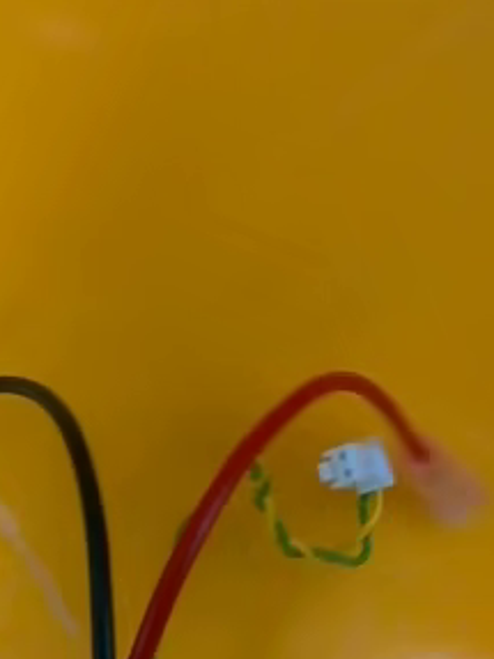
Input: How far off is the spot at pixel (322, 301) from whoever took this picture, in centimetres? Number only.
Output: 12.0
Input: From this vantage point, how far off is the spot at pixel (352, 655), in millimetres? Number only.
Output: 134
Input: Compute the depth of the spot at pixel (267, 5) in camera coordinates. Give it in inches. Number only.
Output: 4.3
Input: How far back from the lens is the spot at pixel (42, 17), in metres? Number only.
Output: 0.105
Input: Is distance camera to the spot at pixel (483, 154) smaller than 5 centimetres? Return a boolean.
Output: False
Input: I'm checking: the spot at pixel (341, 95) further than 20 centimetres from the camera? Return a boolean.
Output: False
